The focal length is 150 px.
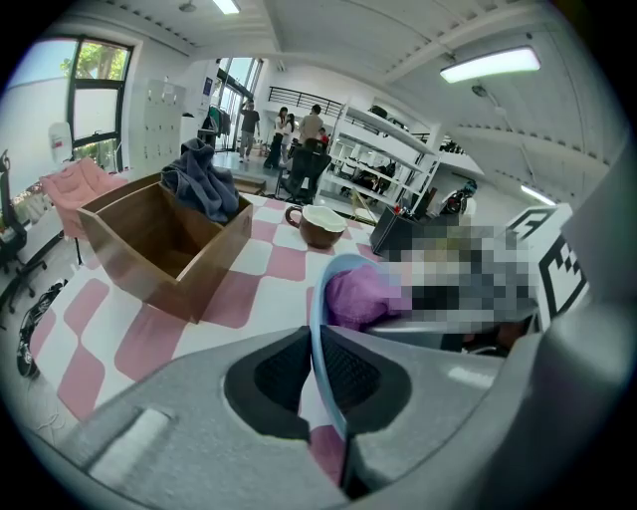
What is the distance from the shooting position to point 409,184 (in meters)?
2.774

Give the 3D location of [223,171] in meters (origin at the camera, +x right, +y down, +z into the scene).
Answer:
(-0.140, -0.125, 0.195)

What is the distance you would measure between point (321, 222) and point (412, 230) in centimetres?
22.8

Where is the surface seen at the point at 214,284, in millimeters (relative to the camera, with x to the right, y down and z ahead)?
(-128, 40, 170)

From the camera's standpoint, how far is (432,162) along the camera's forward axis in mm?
2238

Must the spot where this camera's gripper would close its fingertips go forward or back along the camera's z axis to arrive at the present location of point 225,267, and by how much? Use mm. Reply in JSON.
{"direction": "forward", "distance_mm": 88}

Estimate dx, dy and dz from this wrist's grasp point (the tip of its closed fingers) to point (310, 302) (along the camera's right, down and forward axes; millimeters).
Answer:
(-15, 18, 102)

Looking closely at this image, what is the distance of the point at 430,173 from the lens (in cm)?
225.6

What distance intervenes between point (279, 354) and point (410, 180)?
12.397ft

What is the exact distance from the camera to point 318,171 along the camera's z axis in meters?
1.890

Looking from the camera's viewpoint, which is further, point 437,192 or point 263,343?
point 437,192

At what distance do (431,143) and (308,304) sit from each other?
3823 mm

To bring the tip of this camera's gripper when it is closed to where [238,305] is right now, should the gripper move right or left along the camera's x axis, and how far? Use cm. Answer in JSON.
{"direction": "left", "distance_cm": 10.5}

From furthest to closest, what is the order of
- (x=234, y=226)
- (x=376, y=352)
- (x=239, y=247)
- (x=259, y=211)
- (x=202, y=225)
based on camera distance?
1. (x=259, y=211)
2. (x=239, y=247)
3. (x=234, y=226)
4. (x=202, y=225)
5. (x=376, y=352)

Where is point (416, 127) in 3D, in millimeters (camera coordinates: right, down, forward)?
(3081, -3791, 3245)

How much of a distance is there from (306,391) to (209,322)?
0.130 meters

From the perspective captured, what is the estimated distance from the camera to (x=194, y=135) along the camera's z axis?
7.086 feet

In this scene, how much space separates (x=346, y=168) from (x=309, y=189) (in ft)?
5.191

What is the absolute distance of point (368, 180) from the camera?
2953 mm

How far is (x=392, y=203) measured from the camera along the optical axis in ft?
8.947

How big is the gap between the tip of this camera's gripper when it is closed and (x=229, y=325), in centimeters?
11.8

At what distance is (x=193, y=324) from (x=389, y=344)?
0.193m

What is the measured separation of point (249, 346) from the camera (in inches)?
2.64

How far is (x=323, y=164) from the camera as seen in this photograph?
1.824 m

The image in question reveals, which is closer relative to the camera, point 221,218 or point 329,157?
point 221,218

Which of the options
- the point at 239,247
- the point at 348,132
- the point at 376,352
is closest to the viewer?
the point at 376,352

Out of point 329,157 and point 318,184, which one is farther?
point 318,184
